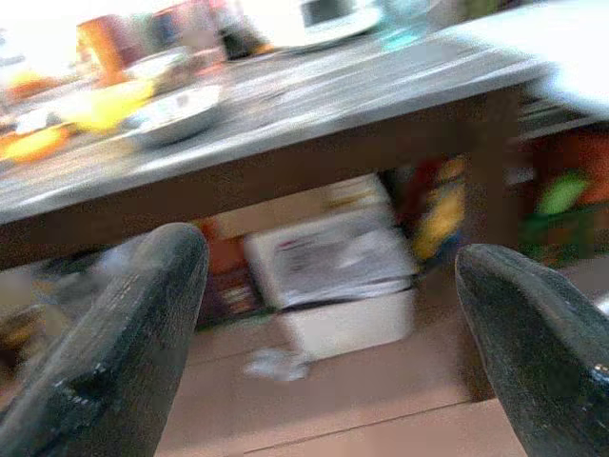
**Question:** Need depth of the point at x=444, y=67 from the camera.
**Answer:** 48.8 centimeters.

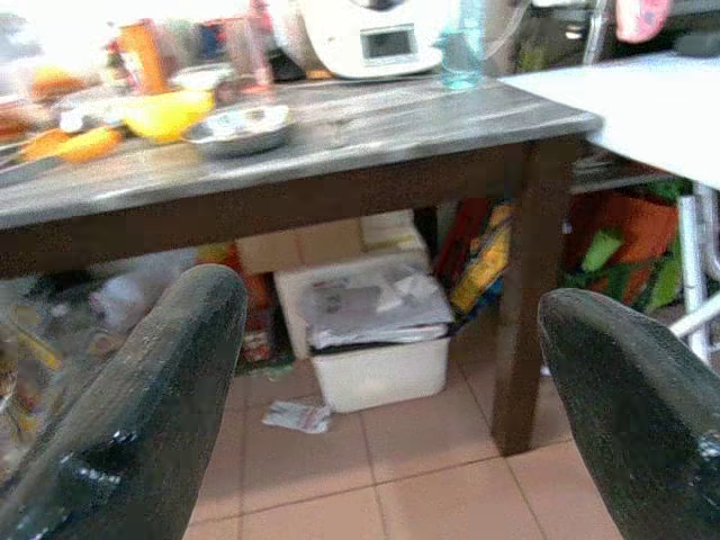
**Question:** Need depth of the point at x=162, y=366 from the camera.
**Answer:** 6.5 centimeters.

